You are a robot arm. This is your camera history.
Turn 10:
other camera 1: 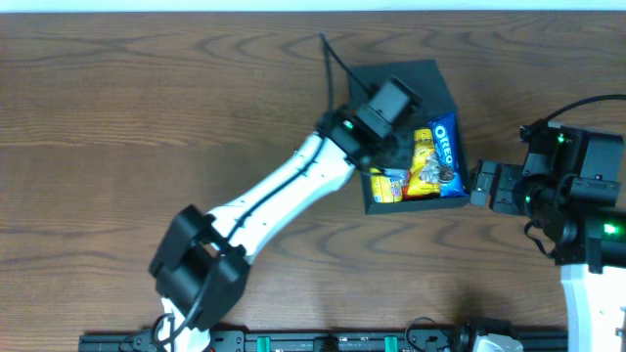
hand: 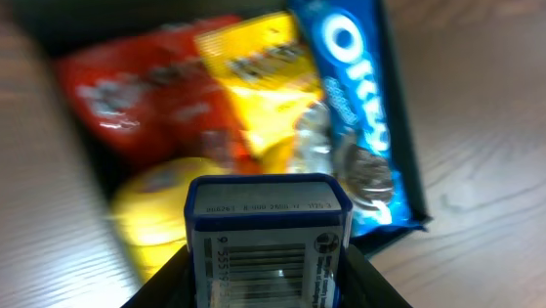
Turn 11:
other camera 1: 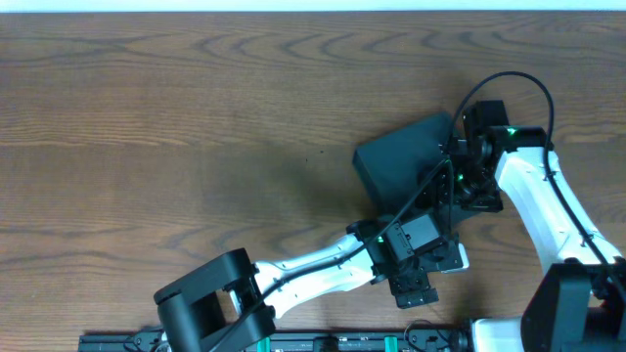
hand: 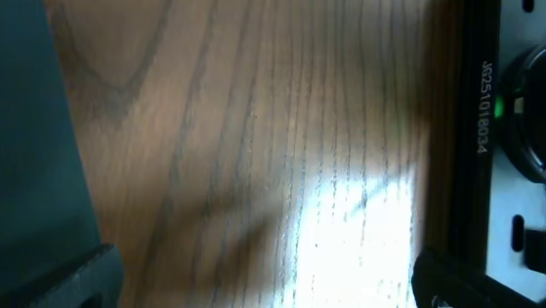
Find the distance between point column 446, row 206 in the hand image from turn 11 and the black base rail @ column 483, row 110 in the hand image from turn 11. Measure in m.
0.053 m.
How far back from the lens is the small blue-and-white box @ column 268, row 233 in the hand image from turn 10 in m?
0.069 m.
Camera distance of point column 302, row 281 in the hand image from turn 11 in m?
0.154 m.
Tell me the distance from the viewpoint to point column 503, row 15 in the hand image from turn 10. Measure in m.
0.378 m.
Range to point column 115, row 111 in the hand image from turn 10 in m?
0.170 m.
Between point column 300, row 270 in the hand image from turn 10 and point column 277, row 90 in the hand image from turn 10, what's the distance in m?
0.146 m.
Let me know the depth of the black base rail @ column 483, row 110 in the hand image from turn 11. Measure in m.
0.151 m.
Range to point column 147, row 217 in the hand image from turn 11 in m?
0.144 m.
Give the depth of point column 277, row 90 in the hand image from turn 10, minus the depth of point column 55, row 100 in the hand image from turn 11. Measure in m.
0.064 m.
